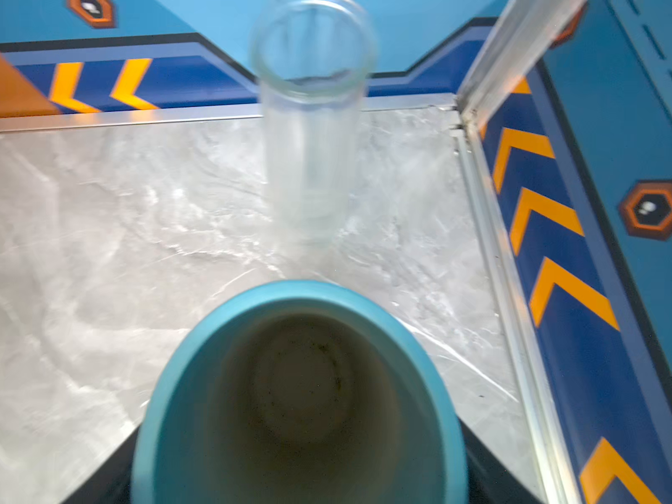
Query: Pixel (495, 432): more than 100 mm from the lens or not?
Result: yes
Query: i need the depth for pixel (110, 62)
A rough figure will do.
Result: 306 mm
Query: does pixel (320, 111) sit further than 330 mm away from the lens
Result: no
Query: What's the distance to pixel (516, 63) from the camera position? A rough figure will do.
Result: 351 mm
Query: camera distance: pixel (620, 466) less than pixel (423, 464)?
Result: no
Query: Depth to pixel (127, 187), please. A rough figure will do.
Result: 317 mm
